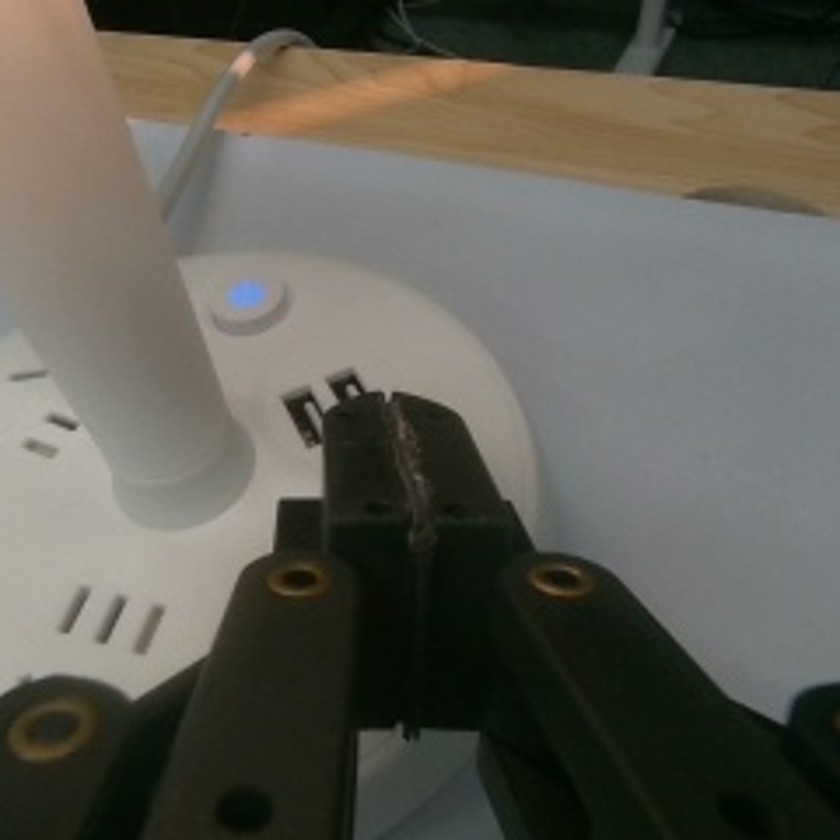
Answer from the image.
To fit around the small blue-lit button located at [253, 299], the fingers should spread 0.015 m.
